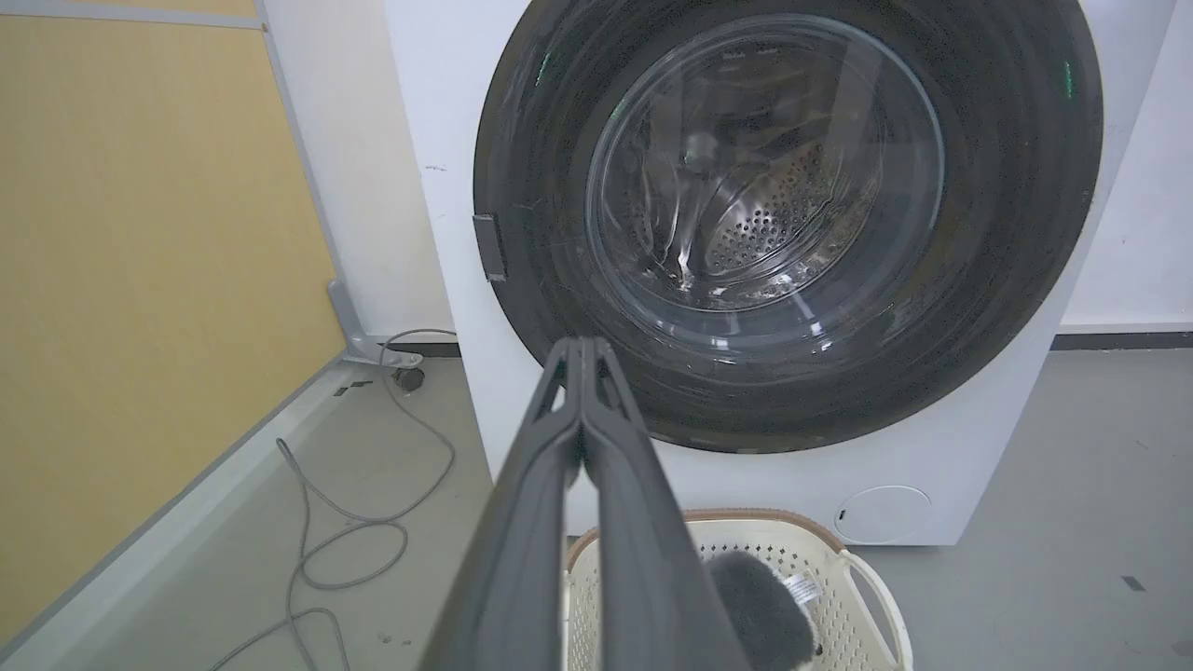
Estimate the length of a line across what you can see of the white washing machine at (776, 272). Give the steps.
Physical size: about 59.6 cm
Edge pixels: (444, 272), (1076, 272)
Apparent size = 1076 - 444 = 632 px
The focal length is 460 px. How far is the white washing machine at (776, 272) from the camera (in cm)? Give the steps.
Distance = focal length * physical size / apparent size = 460 * 59.6 / 632 = 43.4 cm
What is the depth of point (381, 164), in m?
0.969
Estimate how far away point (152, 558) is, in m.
0.691
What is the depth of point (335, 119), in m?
0.931
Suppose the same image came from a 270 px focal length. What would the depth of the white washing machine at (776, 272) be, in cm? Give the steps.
Distance = focal length * physical size / apparent size = 270 * 59.6 / 632 = 25.5 cm
